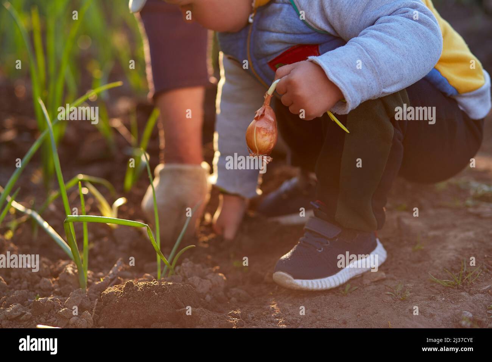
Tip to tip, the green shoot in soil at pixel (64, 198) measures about 27.2 cm.
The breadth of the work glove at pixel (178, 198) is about 9.9 cm.
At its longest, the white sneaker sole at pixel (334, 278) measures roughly 15.5 cm.
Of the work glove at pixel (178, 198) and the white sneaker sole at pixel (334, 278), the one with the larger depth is the work glove.
